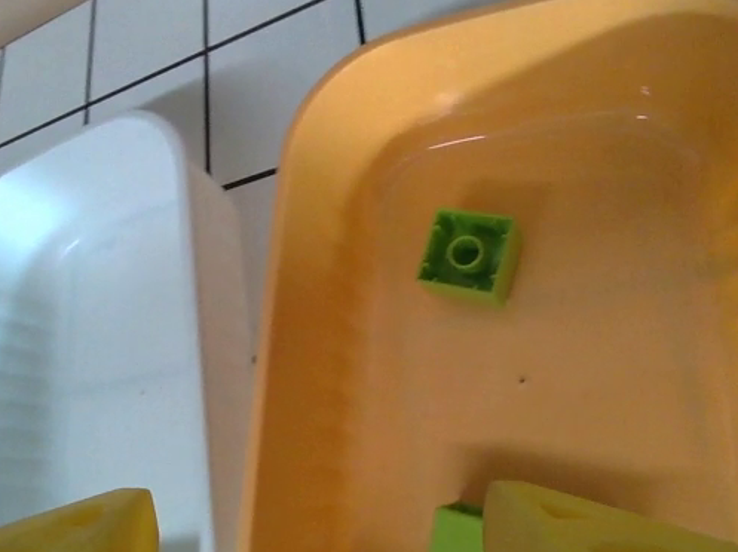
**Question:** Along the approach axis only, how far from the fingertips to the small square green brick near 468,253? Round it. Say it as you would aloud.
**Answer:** fifteen centimetres

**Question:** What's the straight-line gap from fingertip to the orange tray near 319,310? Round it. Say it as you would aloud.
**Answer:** fifteen centimetres

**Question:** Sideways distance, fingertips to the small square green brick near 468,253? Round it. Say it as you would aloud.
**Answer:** six centimetres to the right

